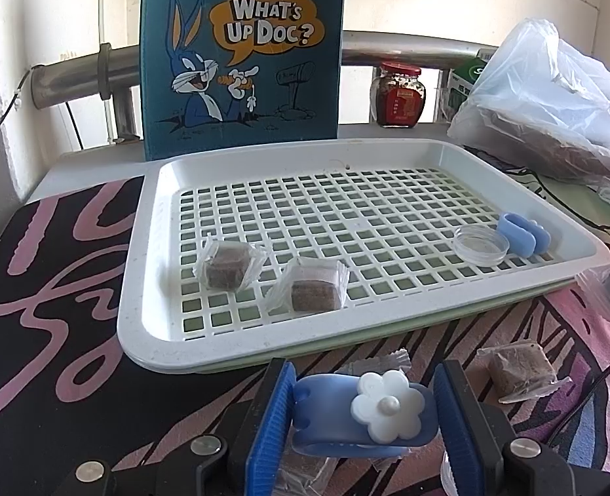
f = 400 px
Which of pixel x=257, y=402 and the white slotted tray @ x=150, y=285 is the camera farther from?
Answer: the white slotted tray @ x=150, y=285
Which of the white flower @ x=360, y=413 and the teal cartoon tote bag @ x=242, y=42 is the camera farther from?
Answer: the teal cartoon tote bag
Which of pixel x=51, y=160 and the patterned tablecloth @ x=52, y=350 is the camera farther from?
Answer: pixel x=51, y=160
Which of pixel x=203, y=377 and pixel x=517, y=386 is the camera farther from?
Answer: pixel x=203, y=377
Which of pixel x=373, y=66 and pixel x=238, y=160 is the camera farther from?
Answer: pixel x=373, y=66
